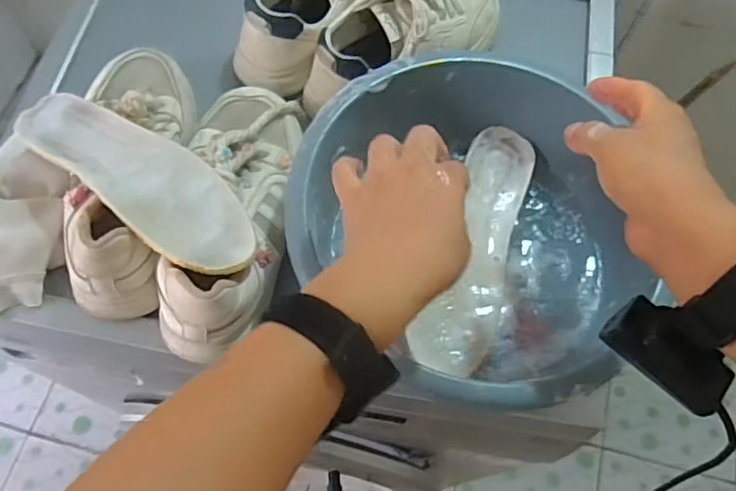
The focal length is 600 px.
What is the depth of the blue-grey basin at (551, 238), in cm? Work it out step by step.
Endpoints: (295, 280), (660, 282)
Physical size ≈ 30.6 cm
Size in the image = √((660 - 295)² + (282 - 280)²) = 365 px
Distance = focal length · physical size / size in the image = 600 · 30.6 / 365 = 50.3 cm
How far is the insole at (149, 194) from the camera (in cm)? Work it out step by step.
Endpoints: (43, 98), (248, 265)
Physical size ≈ 21.2 cm
Size in the image = √((248 - 43)² + (265 - 98)²) = 264 px
Distance = focal length · physical size / size in the image = 600 · 21.2 / 264 = 48.2 cm
